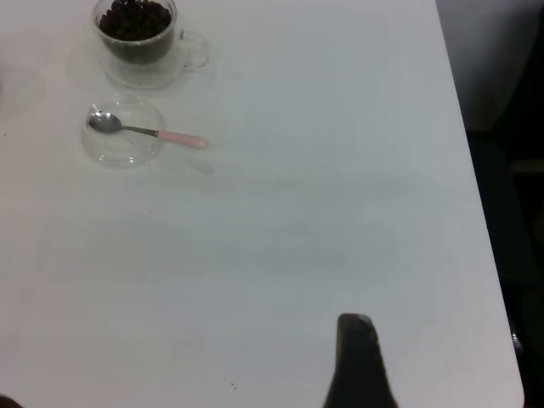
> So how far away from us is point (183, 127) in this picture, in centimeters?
57.0
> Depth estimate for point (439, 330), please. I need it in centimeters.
47.3
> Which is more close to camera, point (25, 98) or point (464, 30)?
point (25, 98)
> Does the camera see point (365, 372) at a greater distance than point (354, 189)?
No
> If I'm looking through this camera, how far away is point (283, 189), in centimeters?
53.7
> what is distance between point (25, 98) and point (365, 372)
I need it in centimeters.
57.9
